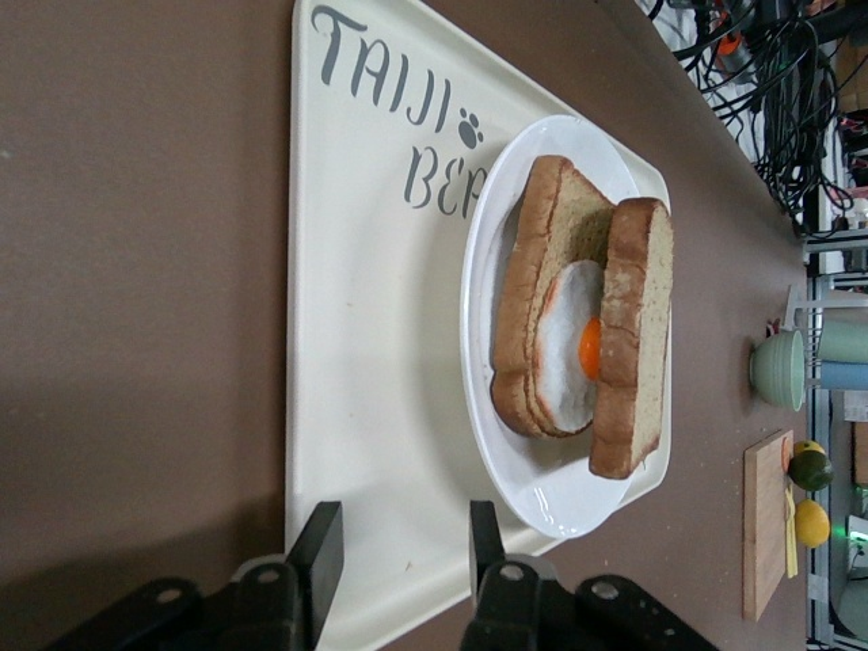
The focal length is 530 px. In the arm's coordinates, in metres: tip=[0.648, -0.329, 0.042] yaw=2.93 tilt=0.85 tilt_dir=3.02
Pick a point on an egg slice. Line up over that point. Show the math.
Egg slice: at (567, 331)
Spot straight below the gripper: (321, 499)
Offset right in the image ≈ 0.129 m
Offset up in the image ≈ 0.058 m
Image right, in the arm's axes = (cos(yaw), sin(yaw)) = (cos(2.93), sin(2.93)) = (-0.978, 0.210)
Image up, in the arm's axes = (-sin(yaw), cos(yaw)) = (-0.210, -0.978)
Move = offset right * image right + offset up * image up = 0.129 * (-0.978, 0.210) + 0.058 * (-0.210, -0.978) = (-0.138, -0.030) m
Target = tip + move = (0.648, -0.329) + (-0.138, -0.030) = (0.510, -0.359) m
Length of the move = sqrt((-0.138)^2 + (-0.030)^2) = 0.141 m
Already lined up (within 0.02 m)? 0.141 >= 0.02, so no
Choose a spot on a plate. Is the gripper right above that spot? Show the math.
Plate: at (544, 478)
Spot straight below the gripper: (321, 499)
Offset right in the image ≈ 0.132 m
Offset up in the image ≈ -0.021 m (measured parallel to the ground, though from here the point appears above the landing spot)
Image right, in the arm's axes = (cos(yaw), sin(yaw)) = (cos(2.93), sin(2.93)) = (-0.978, 0.210)
Image up, in the arm's axes = (-sin(yaw), cos(yaw)) = (-0.210, -0.978)
Move = offset right * image right + offset up * image up = 0.132 * (-0.978, 0.210) + (-0.021) * (-0.210, -0.978) = (-0.125, 0.048) m
Target = tip + move = (0.648, -0.329) + (-0.125, 0.048) = (0.523, -0.281) m
Length of the move = sqrt((-0.125)^2 + 0.048^2) = 0.134 m
Lined up (within 0.02 m)? 0.134 >= 0.02, so no
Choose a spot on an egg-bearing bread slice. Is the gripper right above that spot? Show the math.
Egg-bearing bread slice: at (638, 278)
Spot straight below the gripper: (321, 499)
Offset right in the image ≈ 0.129 m
Offset up in the image ≈ 0.083 m
Image right, in the arm's axes = (cos(yaw), sin(yaw)) = (cos(2.93), sin(2.93)) = (-0.978, 0.210)
Image up, in the arm's axes = (-sin(yaw), cos(yaw)) = (-0.210, -0.978)
Move = offset right * image right + offset up * image up = 0.129 * (-0.978, 0.210) + 0.083 * (-0.210, -0.978) = (-0.144, -0.054) m
Target = tip + move = (0.648, -0.329) + (-0.144, -0.054) = (0.504, -0.383) m
Length of the move = sqrt((-0.144)^2 + (-0.054)^2) = 0.154 m
Lined up (within 0.02 m)? 0.154 >= 0.02, so no
